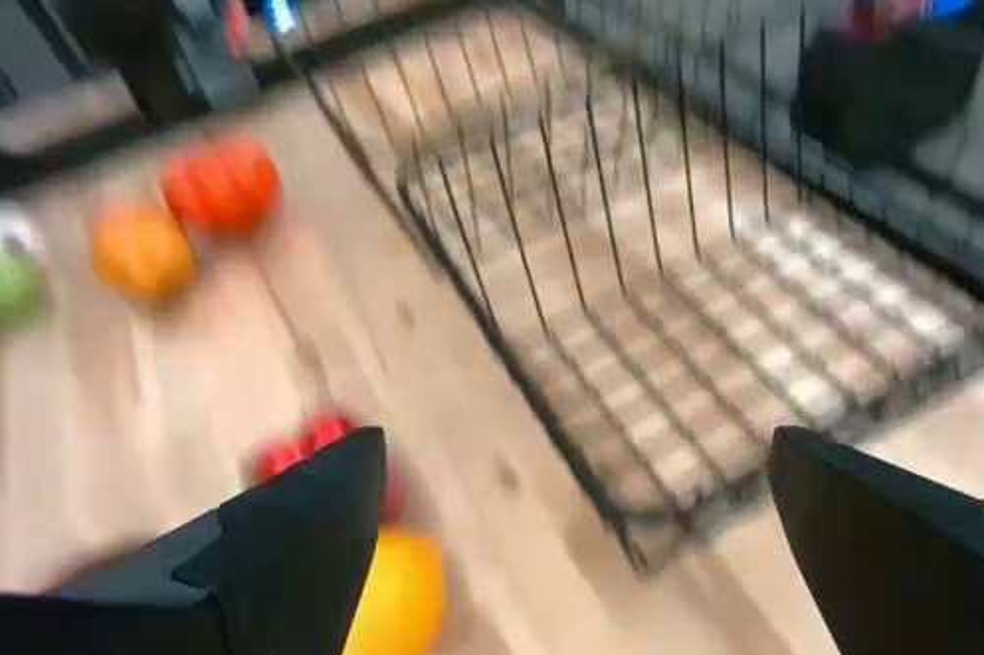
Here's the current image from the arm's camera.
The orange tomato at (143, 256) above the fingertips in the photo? yes
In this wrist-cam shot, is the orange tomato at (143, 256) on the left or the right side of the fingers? left
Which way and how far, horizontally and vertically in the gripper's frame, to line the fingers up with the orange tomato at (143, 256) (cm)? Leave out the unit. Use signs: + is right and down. -27.4, 3.6
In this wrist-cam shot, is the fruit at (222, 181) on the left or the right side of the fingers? left
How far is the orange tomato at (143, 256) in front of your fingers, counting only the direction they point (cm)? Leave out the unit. 33.1
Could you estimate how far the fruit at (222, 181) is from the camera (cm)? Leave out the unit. 45.8
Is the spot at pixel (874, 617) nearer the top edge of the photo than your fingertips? no
